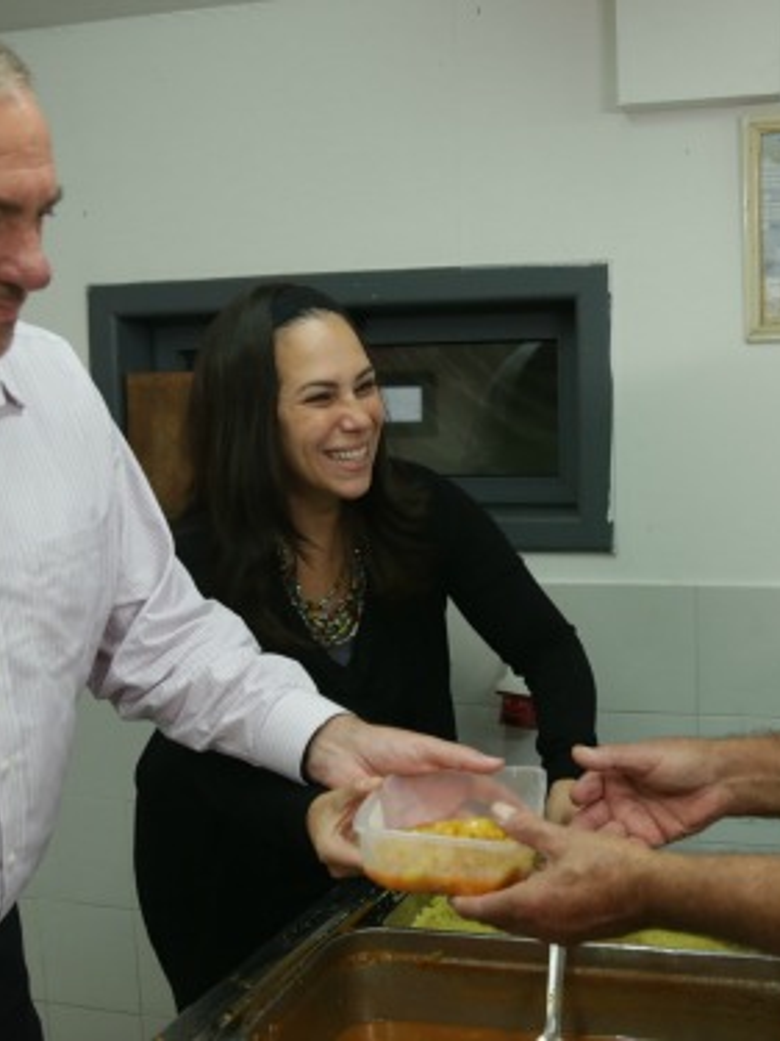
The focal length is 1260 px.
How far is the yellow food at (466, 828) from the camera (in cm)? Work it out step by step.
Edge pixels: (414, 829), (504, 830)
True span ≈ 9.7 cm
Span in the image = √((504 - 414)² + (830 - 829)²) = 90 px
Depth = focal length · true span / span in the image = 1260 · 9.7 / 90 = 135.8 cm
